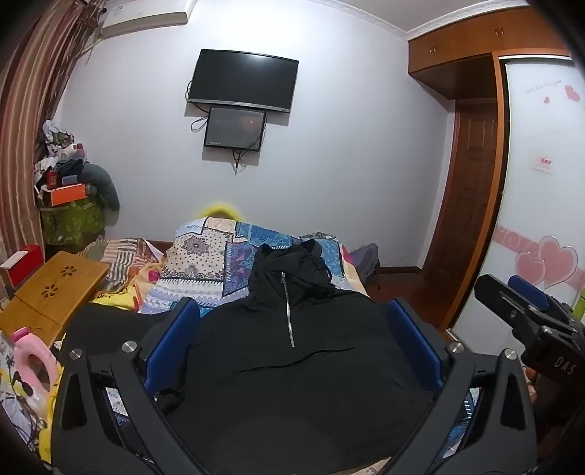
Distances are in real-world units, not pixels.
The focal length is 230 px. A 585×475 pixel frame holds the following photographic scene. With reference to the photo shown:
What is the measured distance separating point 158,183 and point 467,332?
2337mm

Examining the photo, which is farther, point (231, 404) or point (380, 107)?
point (380, 107)

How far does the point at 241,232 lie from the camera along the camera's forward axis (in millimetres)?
942

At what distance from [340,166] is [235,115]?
888 millimetres

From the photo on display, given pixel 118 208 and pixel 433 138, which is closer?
pixel 118 208

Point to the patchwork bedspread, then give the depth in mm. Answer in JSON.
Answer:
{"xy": [208, 263], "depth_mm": 703}

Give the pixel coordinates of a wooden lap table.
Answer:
(47, 292)

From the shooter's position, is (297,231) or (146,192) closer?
(146,192)

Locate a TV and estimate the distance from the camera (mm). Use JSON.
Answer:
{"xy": [241, 80], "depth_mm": 1239}

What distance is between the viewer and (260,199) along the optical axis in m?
1.649

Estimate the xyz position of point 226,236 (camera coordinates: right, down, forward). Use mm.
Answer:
(-262, 1, 859)

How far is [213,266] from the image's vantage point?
701 millimetres

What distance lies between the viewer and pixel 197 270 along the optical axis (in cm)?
66.8

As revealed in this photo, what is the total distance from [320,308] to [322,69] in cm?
169.8

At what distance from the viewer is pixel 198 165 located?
56.88 inches

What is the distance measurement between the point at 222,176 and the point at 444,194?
2128 mm

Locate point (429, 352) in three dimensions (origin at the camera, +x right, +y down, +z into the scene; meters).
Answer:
(0.052, 0.045, 0.066)

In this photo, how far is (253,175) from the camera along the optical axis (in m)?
1.572

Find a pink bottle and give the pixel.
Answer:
(31, 358)

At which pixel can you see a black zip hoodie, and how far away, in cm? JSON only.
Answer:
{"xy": [293, 369], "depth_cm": 34.2}

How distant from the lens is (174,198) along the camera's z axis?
147.9 centimetres

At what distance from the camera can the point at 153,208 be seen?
1.455 m
